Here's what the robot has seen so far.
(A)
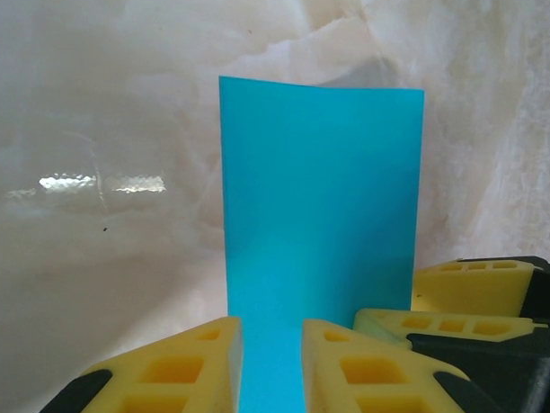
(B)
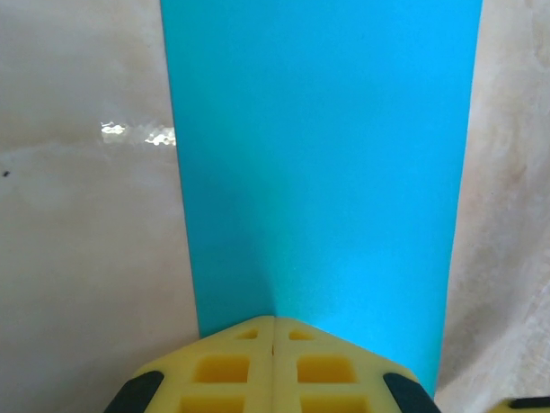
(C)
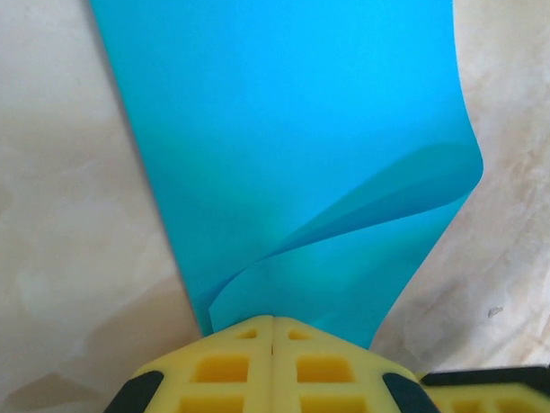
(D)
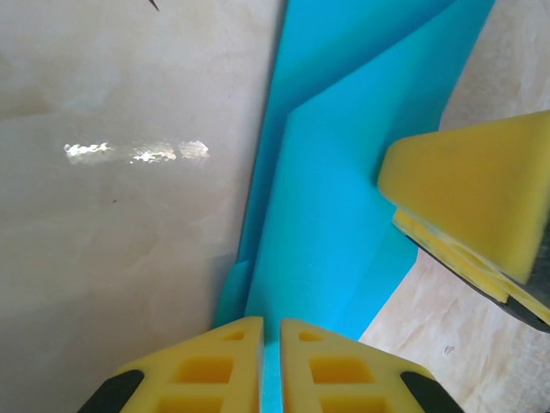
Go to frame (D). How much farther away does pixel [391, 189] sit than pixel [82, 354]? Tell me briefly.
About 0.039 m further away.

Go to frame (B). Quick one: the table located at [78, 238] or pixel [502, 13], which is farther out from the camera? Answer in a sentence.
The farther one is pixel [502, 13].

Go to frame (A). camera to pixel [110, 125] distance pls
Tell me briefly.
Around 0.084 m.

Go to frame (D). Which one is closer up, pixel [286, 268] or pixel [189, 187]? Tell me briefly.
pixel [189, 187]

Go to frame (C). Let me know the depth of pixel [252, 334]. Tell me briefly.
0.082 m or so.

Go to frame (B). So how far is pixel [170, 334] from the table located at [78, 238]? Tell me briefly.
Close to 0.027 m.

